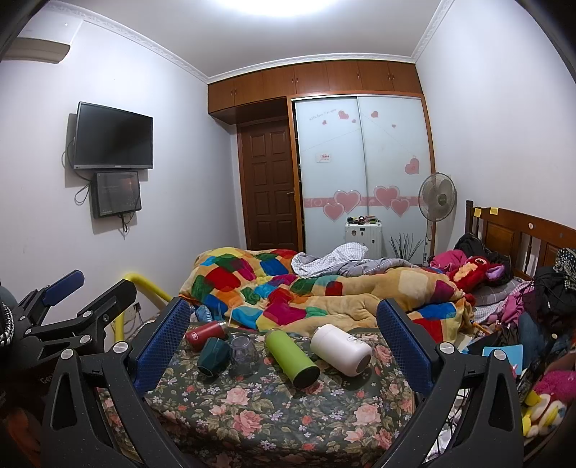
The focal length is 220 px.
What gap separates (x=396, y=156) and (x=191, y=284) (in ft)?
7.18

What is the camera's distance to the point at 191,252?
211.1cm

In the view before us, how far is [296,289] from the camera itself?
3.393ft

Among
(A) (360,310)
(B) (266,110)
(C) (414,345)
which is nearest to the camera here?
(C) (414,345)

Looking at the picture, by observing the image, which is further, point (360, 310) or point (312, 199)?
point (312, 199)

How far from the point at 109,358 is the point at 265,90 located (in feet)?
8.79

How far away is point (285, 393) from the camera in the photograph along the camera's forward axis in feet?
1.27

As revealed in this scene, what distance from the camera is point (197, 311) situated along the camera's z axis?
89.6 cm

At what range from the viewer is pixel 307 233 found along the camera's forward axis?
2413 millimetres

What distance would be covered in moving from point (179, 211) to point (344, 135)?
1823mm

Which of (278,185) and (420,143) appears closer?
(420,143)

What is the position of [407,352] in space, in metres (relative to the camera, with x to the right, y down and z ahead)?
(0.061, 0.055, 0.085)

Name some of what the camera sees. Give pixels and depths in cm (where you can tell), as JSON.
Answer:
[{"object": "dark green cup", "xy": [213, 356], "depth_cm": 45.0}, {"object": "clear glass cup", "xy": [244, 353]}, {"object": "white cup", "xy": [340, 349], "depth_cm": 41.4}, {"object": "green bottle", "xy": [292, 356], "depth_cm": 43.1}, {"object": "red bottle", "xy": [206, 331], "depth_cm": 55.4}]

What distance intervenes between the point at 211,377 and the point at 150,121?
1.78 meters

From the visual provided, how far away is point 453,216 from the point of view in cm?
159.6

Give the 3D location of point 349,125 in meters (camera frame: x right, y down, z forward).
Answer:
(0.719, -1.174, 2.045)

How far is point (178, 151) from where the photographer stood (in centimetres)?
186.9

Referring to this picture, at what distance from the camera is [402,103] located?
71.30 inches
